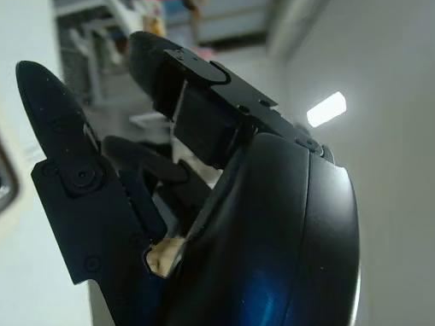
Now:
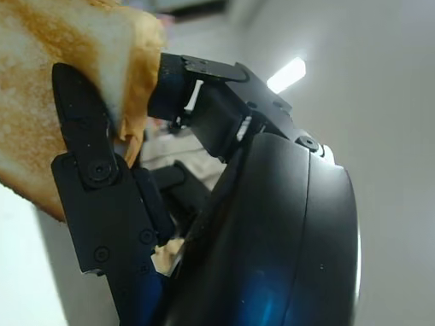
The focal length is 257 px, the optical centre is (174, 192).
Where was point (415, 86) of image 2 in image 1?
out of view
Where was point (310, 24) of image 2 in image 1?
[353, 61]
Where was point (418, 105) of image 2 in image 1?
out of view
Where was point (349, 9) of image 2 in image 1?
[394, 50]
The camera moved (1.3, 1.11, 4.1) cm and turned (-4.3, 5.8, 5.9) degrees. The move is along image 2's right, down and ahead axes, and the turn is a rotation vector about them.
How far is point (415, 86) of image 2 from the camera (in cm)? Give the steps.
Same point in image 1: out of view, so can't triangulate
Depth ≈ 147.5 cm
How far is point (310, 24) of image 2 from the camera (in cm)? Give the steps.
Same point in image 1: (353, 61)
Lens distortion: small
Corrected for the turn = (353, 61) rotated by (4.3, -5.8, -5.9) degrees = (309, 28)
Parallax in y = 28 − 24 = 4 px, too small to triangulate
Depth ≈ 212.9 cm
